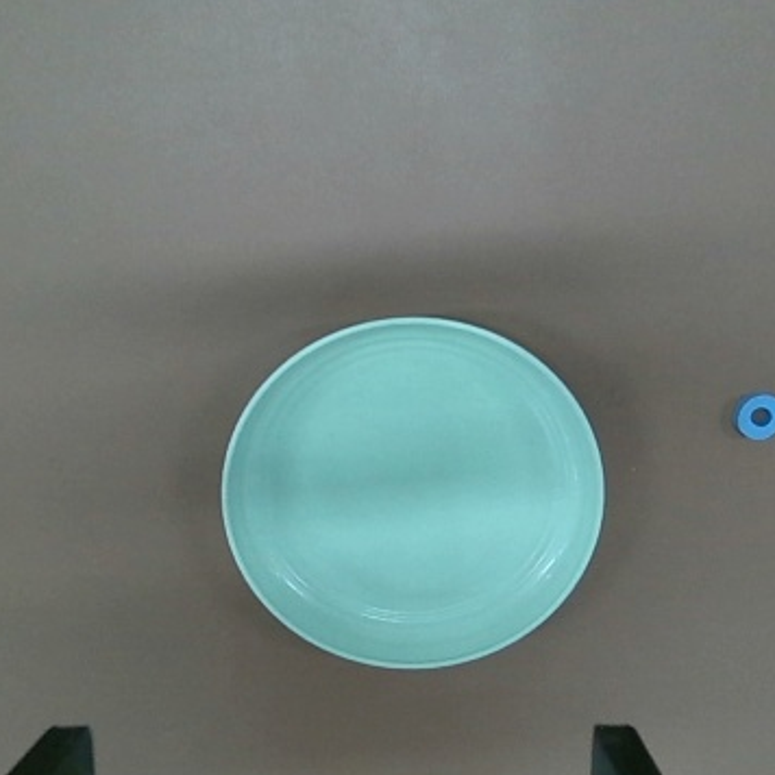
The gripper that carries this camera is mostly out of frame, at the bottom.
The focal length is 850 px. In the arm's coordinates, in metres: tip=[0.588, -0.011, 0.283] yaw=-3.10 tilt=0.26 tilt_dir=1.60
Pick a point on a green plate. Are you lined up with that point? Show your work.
Green plate: pixel (414, 480)
Where the gripper would land: (378, 354)
Gap right in the image ≈ 0.017 m
Gap up in the image ≈ -0.070 m
Image right, in the arm's axes = (cos(yaw), sin(yaw)) = (cos(-3.10), sin(-3.10)) = (-0.999, -0.042)
Image up, in the arm's axes = (-sin(yaw), cos(yaw)) = (0.042, -0.999)
Move = gap right * image right + gap up * image up = 0.017 * (-0.999, -0.042) + (-0.070) * (0.042, -0.999) = (-0.020, 0.069) m
Goal = tip + move = (0.588, -0.011) + (-0.020, 0.069) = (0.568, 0.058) m
Length of the move = sqrt((-0.020)^2 + 0.069^2) = 0.072 m
Lined up (within 0.02 m)? 0.072 >= 0.02, so no
